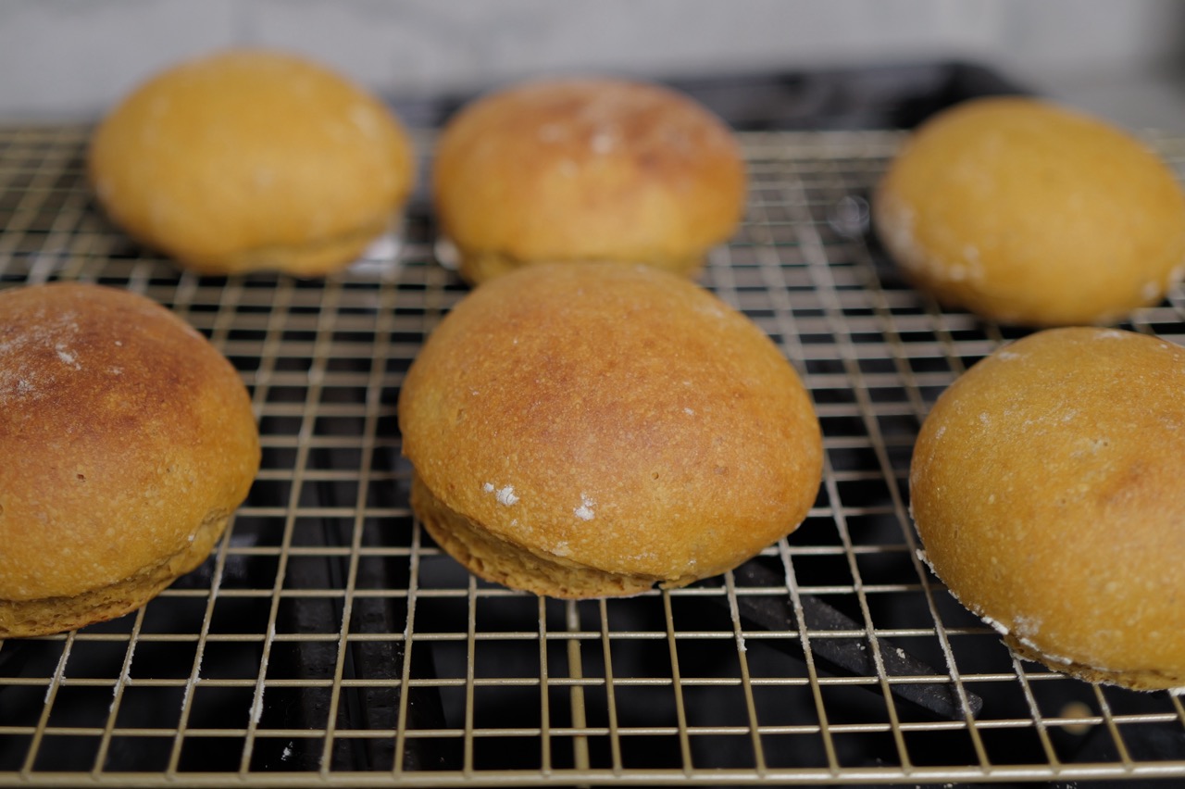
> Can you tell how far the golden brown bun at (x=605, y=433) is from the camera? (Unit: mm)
310
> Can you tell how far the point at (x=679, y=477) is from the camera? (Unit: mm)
308
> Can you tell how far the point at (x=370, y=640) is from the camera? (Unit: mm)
312
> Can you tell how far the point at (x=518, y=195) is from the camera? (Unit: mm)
392
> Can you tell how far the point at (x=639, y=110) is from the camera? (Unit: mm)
417
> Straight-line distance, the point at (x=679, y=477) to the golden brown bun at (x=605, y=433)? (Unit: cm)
1.8
